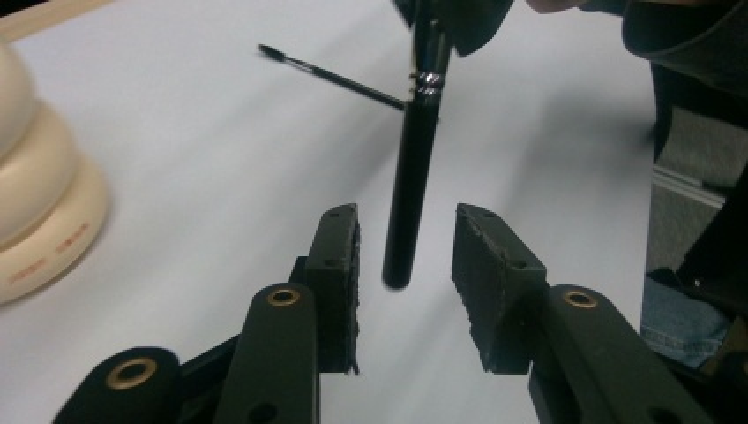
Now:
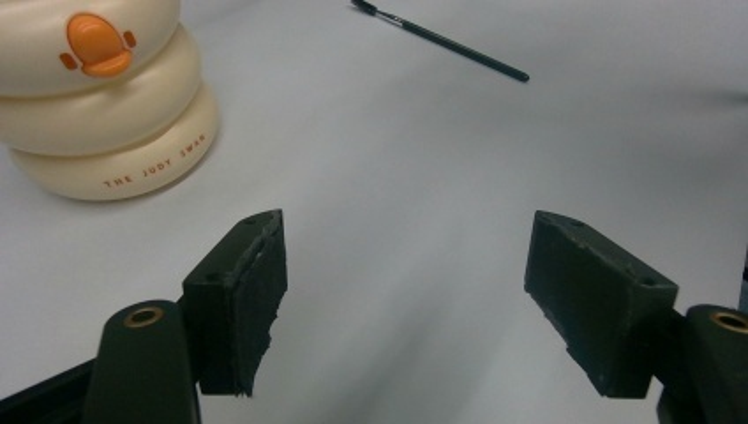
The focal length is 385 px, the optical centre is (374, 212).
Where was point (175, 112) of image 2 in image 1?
[44, 207]
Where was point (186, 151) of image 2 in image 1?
[64, 245]
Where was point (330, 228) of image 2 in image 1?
[236, 309]
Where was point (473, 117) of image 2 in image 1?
[385, 165]
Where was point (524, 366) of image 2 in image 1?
out of view
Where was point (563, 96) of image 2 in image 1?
[473, 133]
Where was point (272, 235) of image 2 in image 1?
on the gripper
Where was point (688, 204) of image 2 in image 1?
[592, 235]
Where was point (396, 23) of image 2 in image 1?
[305, 69]
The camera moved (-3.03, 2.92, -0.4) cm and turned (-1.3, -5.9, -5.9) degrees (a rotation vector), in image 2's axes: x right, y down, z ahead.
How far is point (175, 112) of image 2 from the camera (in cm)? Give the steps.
In image 1: (44, 207)
Lens distortion: small
Corrected for the turn = (44, 207) rotated by (1.3, 5.9, 5.9) degrees = (109, 170)
Shift in x = 109 − 175 = -66 px
Pixels from centre = 109 − 374 = -265 px
Depth = (focal length × move right − pixels from centre × move ahead) ÷ shift = (385 × (-3.03) − (-265) × (-0.4)) ÷ (-66) = (-1166.55 − 106) ÷ (-66) = -1272.55 ÷ (-66) = 19.3 cm
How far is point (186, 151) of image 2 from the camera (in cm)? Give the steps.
In image 1: (64, 245)
Lens distortion: small
Corrected for the turn = (64, 245) rotated by (1.3, 5.9, 5.9) degrees = (124, 206)
Shift in x = 124 − 186 = -62 px
Pixels from centre = 124 − 374 = -250 px
Depth = (focal length × move right − pixels from centre × move ahead) ÷ shift = (385 × (-3.03) − (-250) × (-0.4)) ÷ (-62) = (-1166.55 − 100) ÷ (-62) = -1266.55 ÷ (-62) = 20.4 cm
